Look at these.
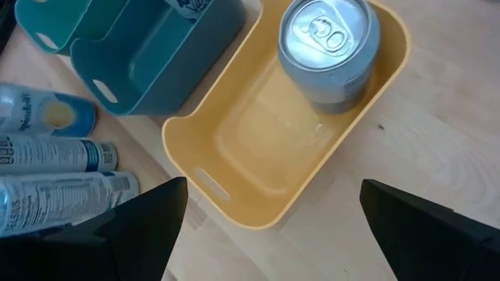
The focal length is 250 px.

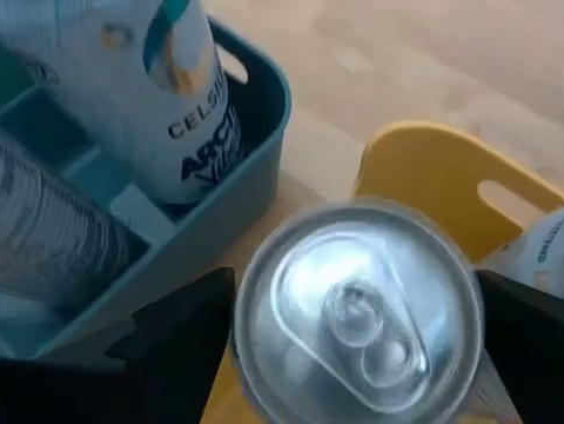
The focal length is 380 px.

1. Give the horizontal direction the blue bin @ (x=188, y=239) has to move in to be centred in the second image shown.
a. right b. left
a
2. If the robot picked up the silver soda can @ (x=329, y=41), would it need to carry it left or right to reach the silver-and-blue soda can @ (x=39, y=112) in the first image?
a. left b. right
a
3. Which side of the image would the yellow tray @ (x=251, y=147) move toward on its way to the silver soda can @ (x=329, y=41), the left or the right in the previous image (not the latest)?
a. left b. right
b
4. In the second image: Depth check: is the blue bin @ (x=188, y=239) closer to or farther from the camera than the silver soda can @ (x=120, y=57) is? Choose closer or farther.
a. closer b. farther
b
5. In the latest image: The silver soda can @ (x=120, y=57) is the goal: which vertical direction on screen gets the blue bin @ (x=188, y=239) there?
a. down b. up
b
